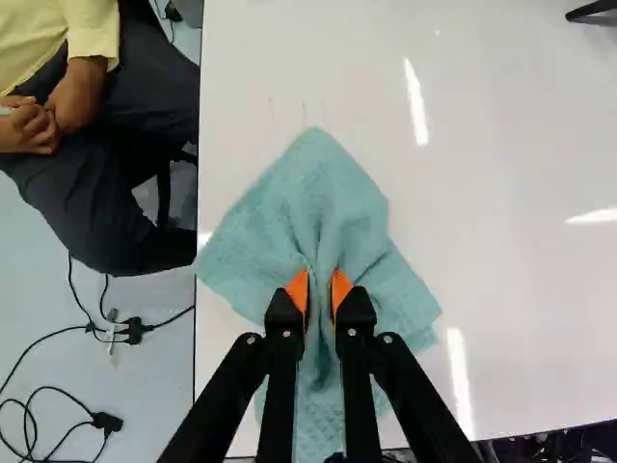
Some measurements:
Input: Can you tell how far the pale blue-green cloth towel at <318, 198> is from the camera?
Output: 0.201 meters
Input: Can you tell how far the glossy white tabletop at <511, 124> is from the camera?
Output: 0.233 meters
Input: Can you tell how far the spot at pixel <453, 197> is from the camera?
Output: 0.221 meters
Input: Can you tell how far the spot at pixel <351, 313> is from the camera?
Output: 0.132 meters
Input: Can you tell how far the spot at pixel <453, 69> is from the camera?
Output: 0.250 meters
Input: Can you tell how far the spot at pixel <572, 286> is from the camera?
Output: 0.198 meters
